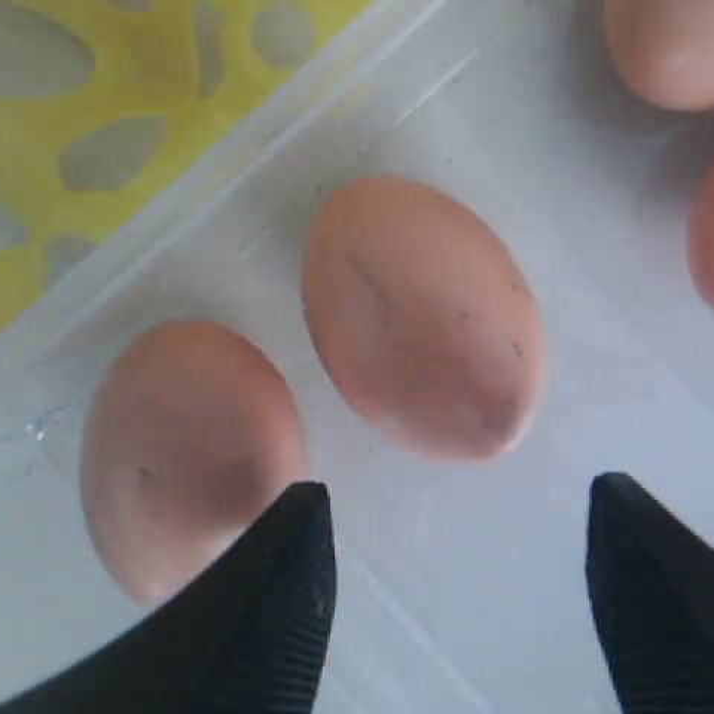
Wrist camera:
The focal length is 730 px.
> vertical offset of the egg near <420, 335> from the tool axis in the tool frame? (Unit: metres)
0.027 m up
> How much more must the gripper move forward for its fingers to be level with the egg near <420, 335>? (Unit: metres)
0.019 m
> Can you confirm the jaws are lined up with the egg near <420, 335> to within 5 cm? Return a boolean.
True
